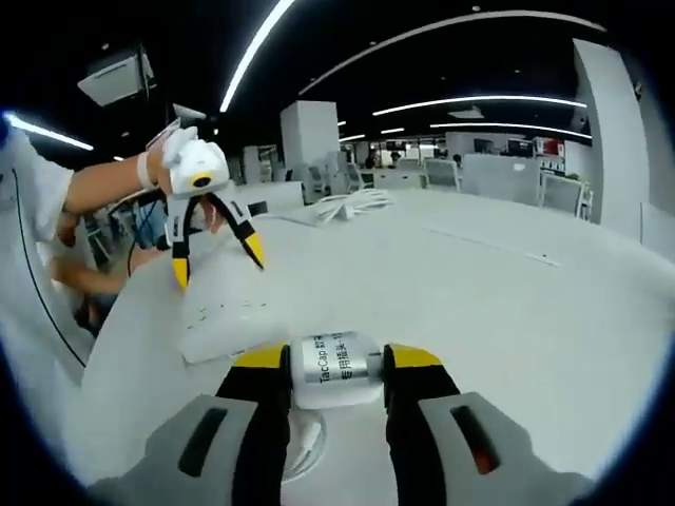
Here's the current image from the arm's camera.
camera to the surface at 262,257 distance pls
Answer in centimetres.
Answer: 29.6 cm
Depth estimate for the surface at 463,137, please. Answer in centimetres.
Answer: 406.4 cm
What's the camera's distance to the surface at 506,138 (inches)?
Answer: 134.3 in
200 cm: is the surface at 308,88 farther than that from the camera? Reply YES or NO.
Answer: YES
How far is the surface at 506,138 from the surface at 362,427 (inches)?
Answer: 223.1 in
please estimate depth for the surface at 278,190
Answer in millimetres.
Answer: 2099 mm
